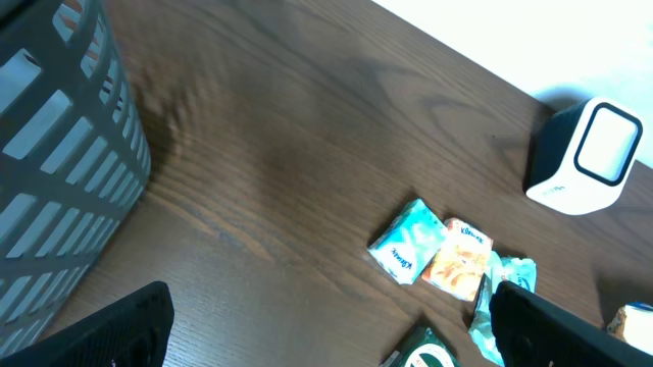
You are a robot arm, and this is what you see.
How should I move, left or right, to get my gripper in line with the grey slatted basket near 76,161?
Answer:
Left.
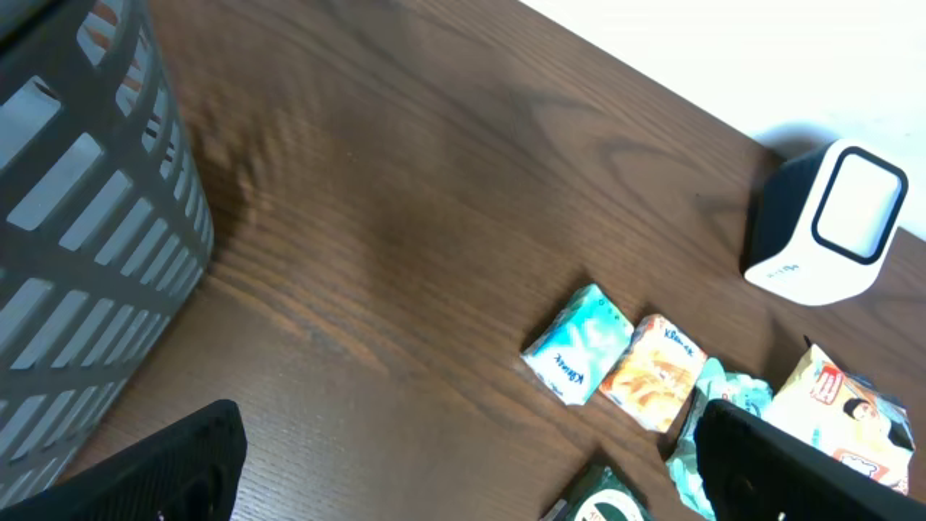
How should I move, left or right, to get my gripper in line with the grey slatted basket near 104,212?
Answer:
Left.
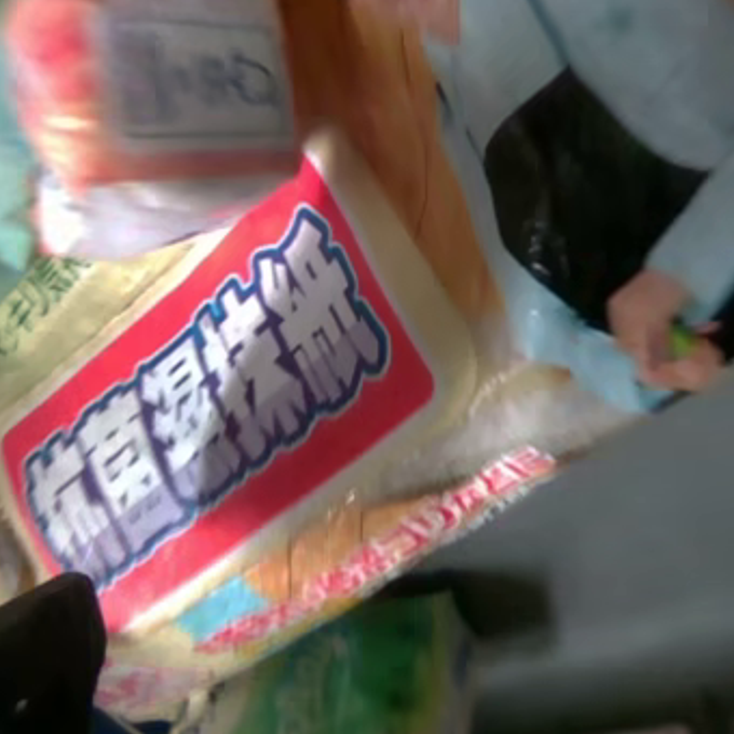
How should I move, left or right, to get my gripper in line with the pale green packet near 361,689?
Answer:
Left.
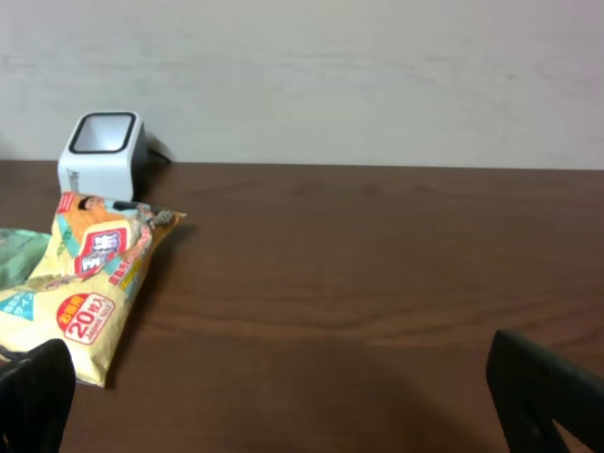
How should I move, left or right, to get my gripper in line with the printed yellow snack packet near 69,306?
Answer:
Left.
